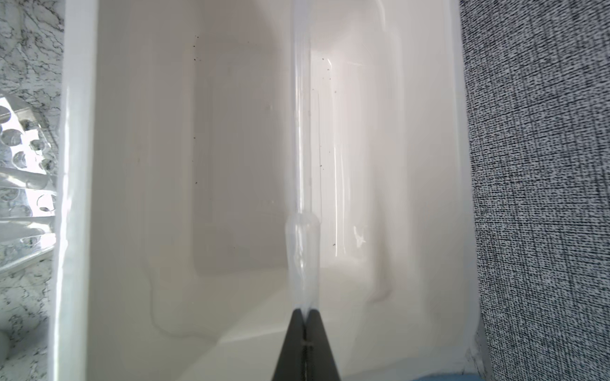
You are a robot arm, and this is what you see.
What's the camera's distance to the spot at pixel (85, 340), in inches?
3.7
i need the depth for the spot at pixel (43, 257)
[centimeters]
22.6
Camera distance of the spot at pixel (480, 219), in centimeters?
40.2
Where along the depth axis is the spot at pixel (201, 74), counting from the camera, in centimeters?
28.1
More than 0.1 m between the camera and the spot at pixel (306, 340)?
no
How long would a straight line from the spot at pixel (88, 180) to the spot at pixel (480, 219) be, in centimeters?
49.6
